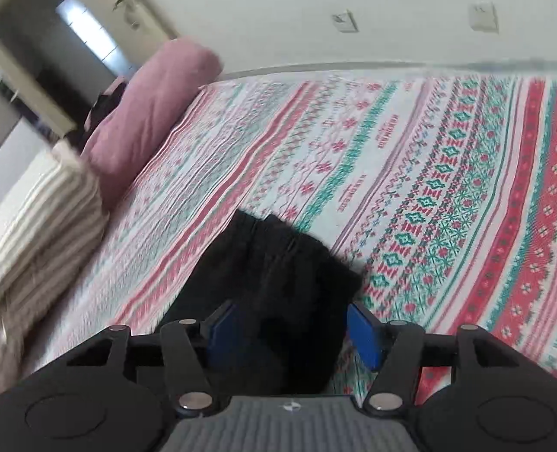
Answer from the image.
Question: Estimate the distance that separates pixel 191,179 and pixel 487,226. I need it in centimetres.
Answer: ~44.2 cm

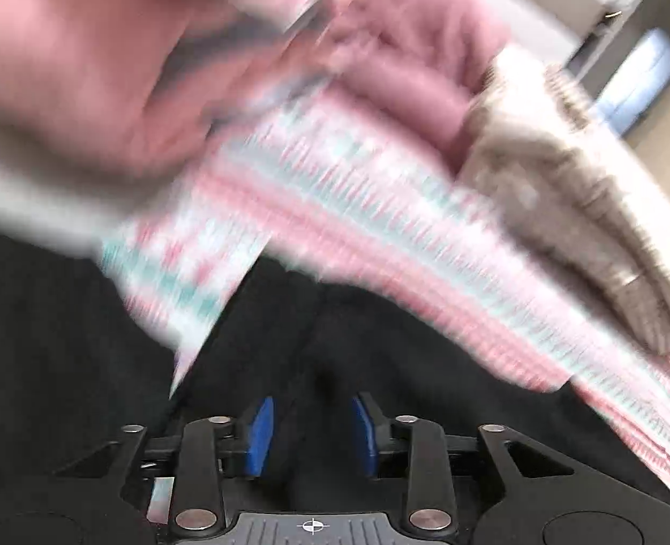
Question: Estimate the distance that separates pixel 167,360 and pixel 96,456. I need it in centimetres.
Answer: ~16.1 cm

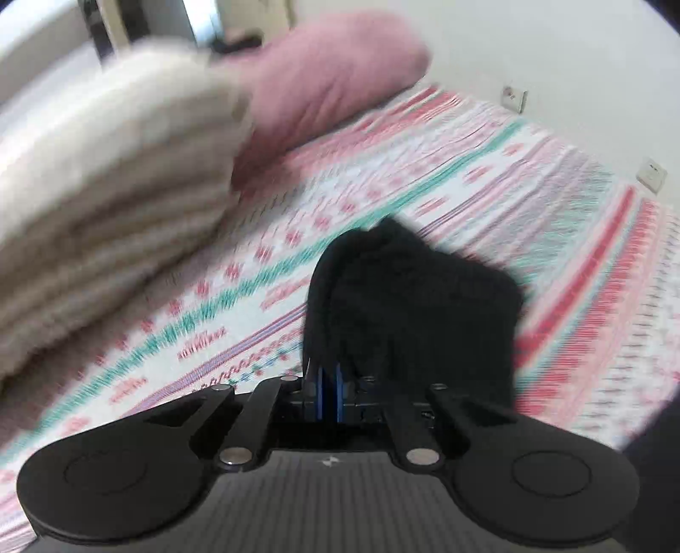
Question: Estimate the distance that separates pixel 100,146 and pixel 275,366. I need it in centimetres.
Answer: ~22.2 cm

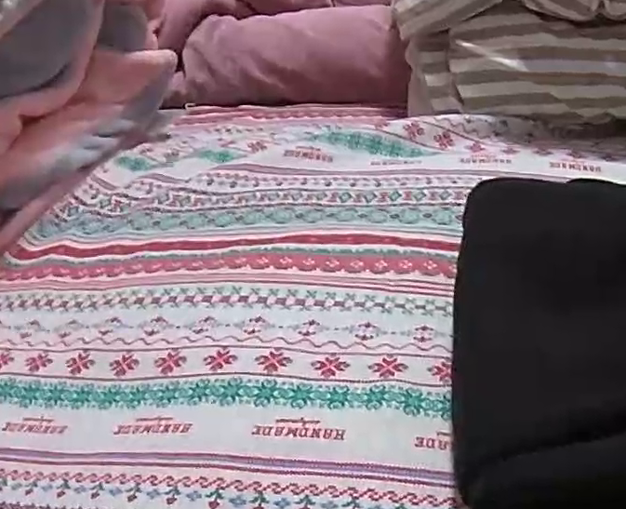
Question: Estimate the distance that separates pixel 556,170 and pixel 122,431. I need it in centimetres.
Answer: ~37.1 cm

